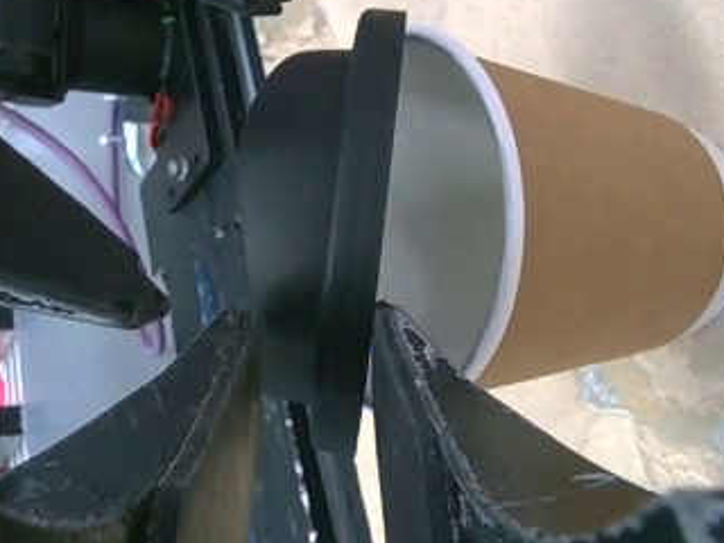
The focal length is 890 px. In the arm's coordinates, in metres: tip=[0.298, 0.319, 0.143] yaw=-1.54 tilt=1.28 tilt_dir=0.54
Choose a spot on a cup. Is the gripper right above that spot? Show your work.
Cup: pixel (566, 229)
Going straight down, the gripper lands at: (497, 321)
Error right in the picture: about 0.008 m
Error up in the picture: about 0.018 m
Picture right, in the arm's axes = (cos(yaw), sin(yaw)) = (cos(-1.54), sin(-1.54)) = (0.031, -1.000)
Picture up, in the arm's axes = (-sin(yaw), cos(yaw)) = (1.000, 0.031)
Move = error right * picture right + error up * picture up = 0.008 * (0.031, -1.000) + 0.018 * (1.000, 0.031) = (0.018, -0.007) m
Target = tip + move = (0.298, 0.319) + (0.018, -0.007) = (0.316, 0.312) m
Distance to move = sqrt(0.018^2 + (-0.007)^2) = 0.019 m
Lined up (within 0.02 m)? 0.019 < 0.02, so yes
